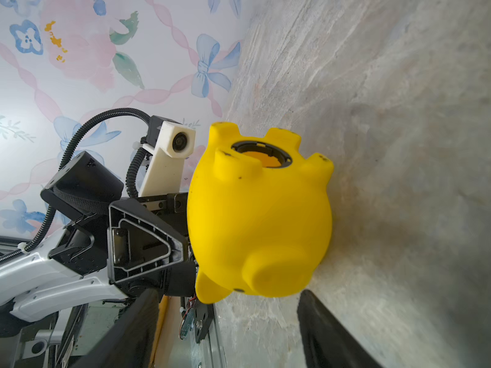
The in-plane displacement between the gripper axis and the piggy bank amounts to 1.4 cm to the right and 3.0 cm up.
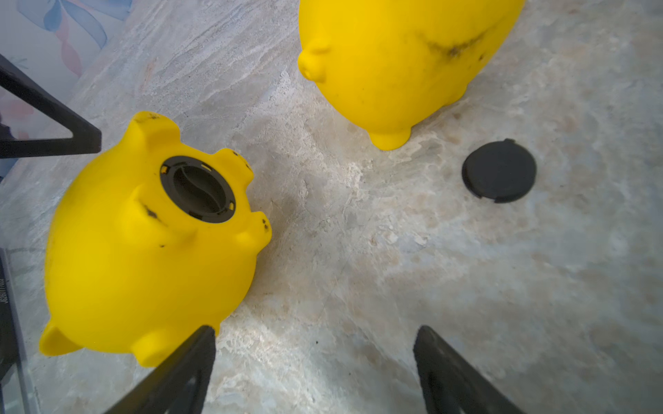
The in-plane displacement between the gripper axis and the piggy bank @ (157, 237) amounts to 6.7 cm to the left and 3.4 cm up.
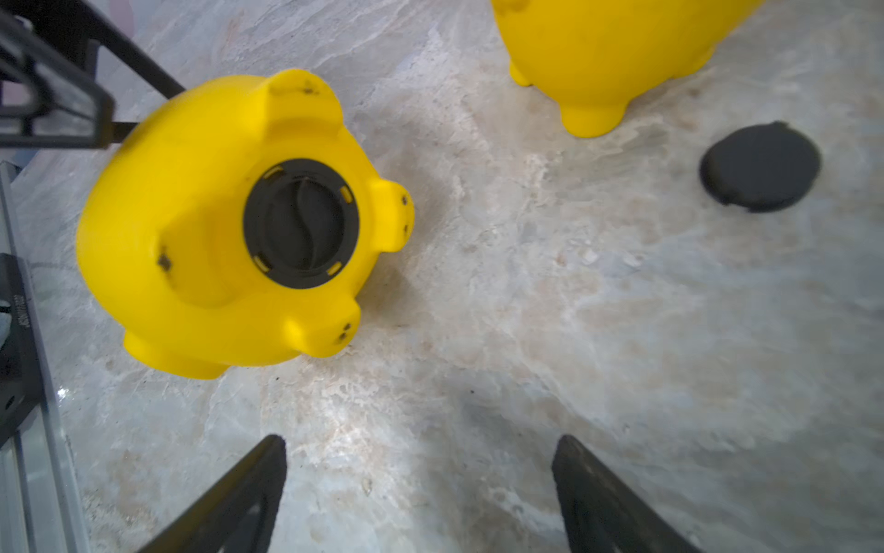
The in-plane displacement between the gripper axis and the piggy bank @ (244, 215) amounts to 5.9 cm to the left and 5.9 cm up.
